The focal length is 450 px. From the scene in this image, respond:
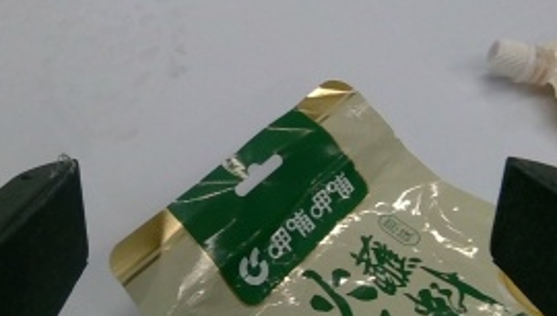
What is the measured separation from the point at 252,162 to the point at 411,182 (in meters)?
0.075

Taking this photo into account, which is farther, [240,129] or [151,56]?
[151,56]

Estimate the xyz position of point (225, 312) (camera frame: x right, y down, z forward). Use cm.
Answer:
(-1.9, 5.4, 15.7)

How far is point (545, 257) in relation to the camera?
0.087 m

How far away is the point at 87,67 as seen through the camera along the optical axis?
10.94 inches

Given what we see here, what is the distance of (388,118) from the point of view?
0.758 ft

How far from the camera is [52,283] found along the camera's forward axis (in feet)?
0.249

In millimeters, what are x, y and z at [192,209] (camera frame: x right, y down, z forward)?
(-31, 19, 160)

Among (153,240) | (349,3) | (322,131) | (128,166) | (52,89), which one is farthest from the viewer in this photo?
(349,3)

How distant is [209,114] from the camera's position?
24.2cm

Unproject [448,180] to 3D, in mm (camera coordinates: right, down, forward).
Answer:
(74, 10, 204)

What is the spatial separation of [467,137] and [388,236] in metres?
0.070

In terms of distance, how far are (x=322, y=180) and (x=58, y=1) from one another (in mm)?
280

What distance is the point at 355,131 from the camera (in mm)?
196

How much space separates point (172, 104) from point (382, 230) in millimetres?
133

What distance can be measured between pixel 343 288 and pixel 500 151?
10.2 cm

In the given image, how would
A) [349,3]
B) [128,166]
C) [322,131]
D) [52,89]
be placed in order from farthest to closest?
[349,3], [52,89], [128,166], [322,131]

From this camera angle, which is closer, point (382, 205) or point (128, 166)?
point (382, 205)

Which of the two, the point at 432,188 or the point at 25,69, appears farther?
the point at 25,69

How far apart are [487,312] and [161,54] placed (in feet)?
0.736

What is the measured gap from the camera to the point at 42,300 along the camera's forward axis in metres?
0.073

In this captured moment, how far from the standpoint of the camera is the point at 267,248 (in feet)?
0.553

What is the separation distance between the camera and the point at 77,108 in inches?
9.93
